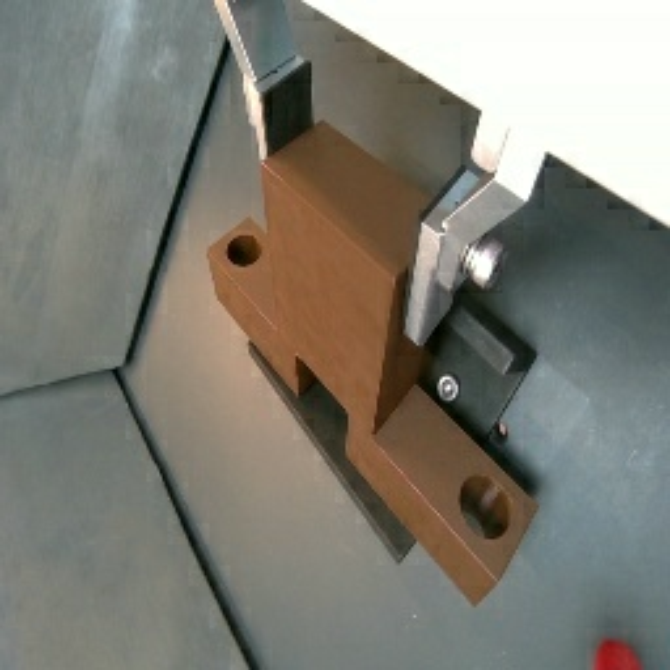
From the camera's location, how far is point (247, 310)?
0.696ft

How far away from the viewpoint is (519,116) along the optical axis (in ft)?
0.221

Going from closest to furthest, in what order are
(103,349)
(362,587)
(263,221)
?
(362,587)
(263,221)
(103,349)

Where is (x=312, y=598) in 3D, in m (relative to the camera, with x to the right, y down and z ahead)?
(-0.009, 0.123, 0.253)

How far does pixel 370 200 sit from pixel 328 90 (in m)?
0.141

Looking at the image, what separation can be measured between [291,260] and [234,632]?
23.5 centimetres

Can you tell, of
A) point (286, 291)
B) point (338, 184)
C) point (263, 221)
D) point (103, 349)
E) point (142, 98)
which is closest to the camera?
point (338, 184)

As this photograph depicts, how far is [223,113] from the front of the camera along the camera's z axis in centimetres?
30.6

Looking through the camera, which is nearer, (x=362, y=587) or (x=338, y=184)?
(x=338, y=184)

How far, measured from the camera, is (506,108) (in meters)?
0.069

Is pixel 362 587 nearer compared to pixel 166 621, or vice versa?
pixel 362 587

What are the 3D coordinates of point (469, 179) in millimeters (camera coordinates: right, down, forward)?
(38, -31, 109)

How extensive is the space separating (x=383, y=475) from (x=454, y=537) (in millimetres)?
34

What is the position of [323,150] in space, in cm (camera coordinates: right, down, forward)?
(-0.2, -5.0, 14.8)

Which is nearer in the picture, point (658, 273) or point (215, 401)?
point (658, 273)

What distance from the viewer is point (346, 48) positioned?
0.243 metres

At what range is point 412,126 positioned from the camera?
0.715ft

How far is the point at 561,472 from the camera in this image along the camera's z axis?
0.175 m

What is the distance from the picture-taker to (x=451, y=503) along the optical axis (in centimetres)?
15.8

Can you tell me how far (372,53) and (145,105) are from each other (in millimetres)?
181

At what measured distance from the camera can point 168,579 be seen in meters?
0.302

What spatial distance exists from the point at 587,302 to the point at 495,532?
82 mm

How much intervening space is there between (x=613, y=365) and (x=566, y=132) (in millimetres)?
133
